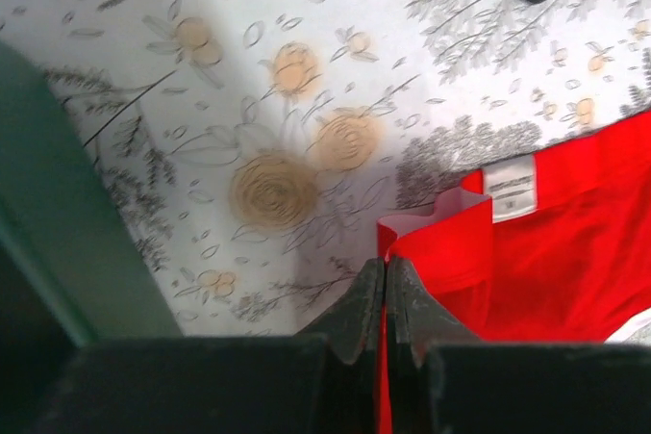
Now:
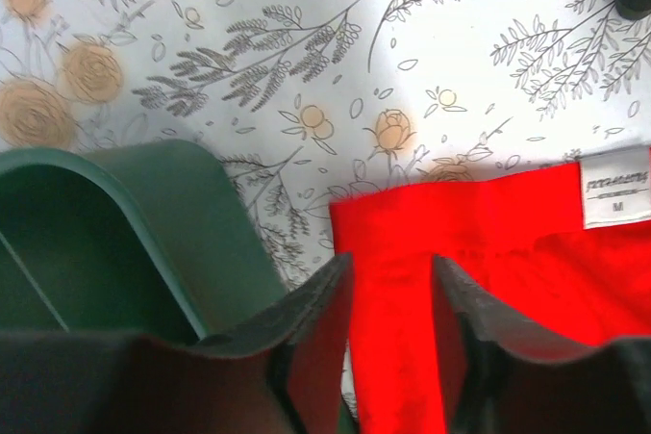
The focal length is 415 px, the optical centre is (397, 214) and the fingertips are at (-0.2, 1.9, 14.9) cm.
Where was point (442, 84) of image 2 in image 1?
[356, 25]
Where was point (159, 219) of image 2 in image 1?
out of view
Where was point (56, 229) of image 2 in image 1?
out of view
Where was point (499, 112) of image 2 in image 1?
[407, 68]
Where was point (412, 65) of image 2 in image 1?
out of view
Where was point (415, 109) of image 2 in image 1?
[324, 48]
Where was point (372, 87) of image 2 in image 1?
[276, 12]
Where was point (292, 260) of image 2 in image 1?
[149, 215]
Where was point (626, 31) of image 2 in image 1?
[520, 12]
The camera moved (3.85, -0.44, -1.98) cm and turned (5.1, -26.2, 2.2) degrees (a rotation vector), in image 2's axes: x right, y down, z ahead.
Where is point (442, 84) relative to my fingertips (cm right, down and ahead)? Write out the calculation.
Match in image 1: (356, 25)
Lens distortion: small
Corrected for the turn = (356, 25) rotated by (-5.1, 26.2, -2.2) degrees = (544, 57)
Shift in x = 544 - 442 = 102 px
Pixels from centre = 544 - 397 = 147 px
Depth = (focal length * move right - pixels from centre * move ahead) / shift = (415 * 3.85 - 147 * (-1.98)) / 102 = (1597.75 - (-291.06)) / 102 = 1888.81 / 102 = 18.5 cm
Right of the camera = (x - centre x) * depth / focal length = (442 - 397) * 18.5 / 415 = 2.0 cm
Down from the camera = (y - centre y) * depth / focal length = (84 - 214) * 18.5 / 415 = -5.8 cm
Offset = (right, down, depth) - fingertips = (2.0, -5.8, 18.5) - (-0.2, 1.9, 14.9) = (2.2, -7.7, 3.6) cm
Is that point where the fingertips would close? no
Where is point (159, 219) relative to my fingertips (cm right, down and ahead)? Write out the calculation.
Match in image 1: out of view, so can't triangulate
Depth by eye: about 13.3 cm
Right of the camera = (x - centre x) * depth / focal length = (159 - 397) * 13.3 / 415 = -7.6 cm
Down from the camera = (y - centre y) * depth / focal length = (219 - 214) * 13.3 / 415 = 0.2 cm
Offset = (right, down, depth) - fingertips = (-7.6, 0.2, 13.3) - (-0.2, 1.9, 14.9) = (-7.4, -1.7, -1.6) cm
Is that point where the fingertips would close? no
